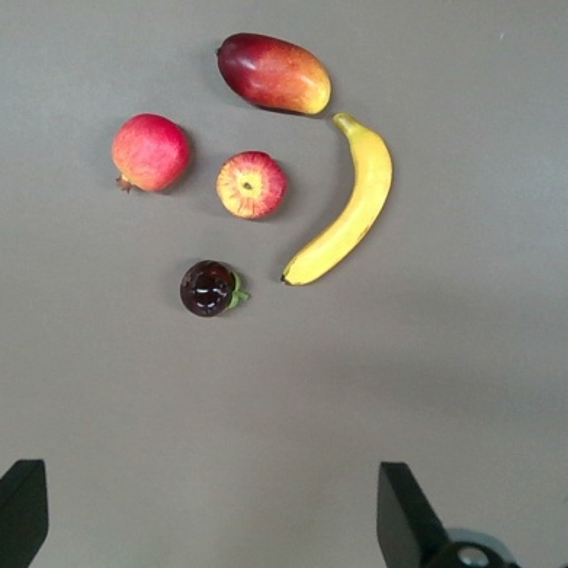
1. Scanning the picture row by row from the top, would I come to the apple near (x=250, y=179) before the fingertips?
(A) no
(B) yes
B
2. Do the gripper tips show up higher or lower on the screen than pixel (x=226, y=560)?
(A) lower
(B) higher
B
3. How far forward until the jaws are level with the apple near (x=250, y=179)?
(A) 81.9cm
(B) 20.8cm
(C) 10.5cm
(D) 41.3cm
D
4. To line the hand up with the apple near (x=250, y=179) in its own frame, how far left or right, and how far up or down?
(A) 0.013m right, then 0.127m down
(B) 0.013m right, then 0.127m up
B
